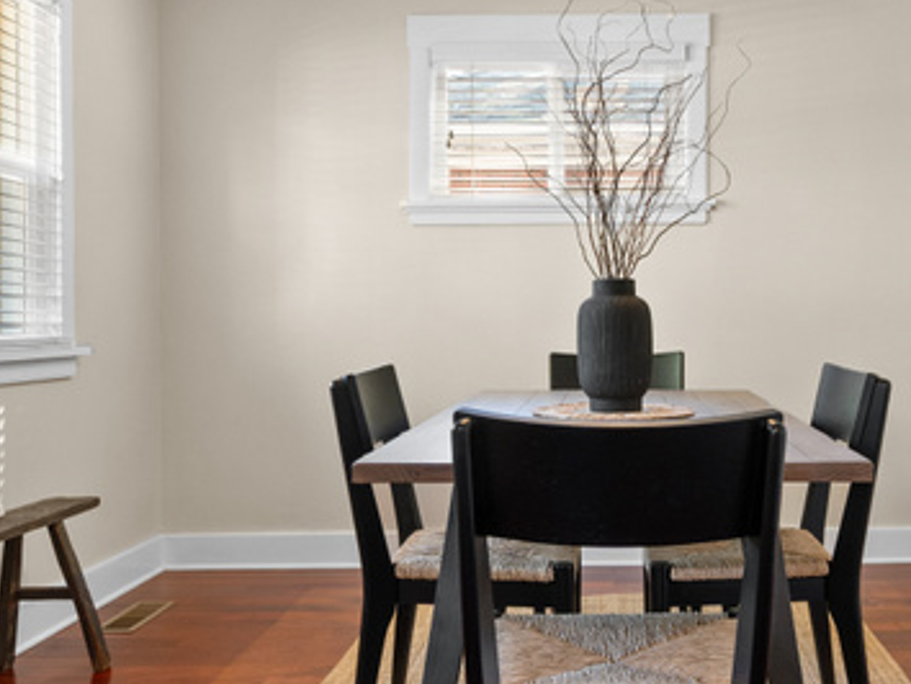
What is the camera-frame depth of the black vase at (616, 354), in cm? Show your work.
Edges: (615, 278), (615, 412)
True size across the view ≈ 30.4 cm
Size in the image = 412 − 278 = 134 px
Focal length ≈ 1160 px
Depth = focal length × true size / size in the image = 1160 × 30.4 / 134 = 263.2 cm
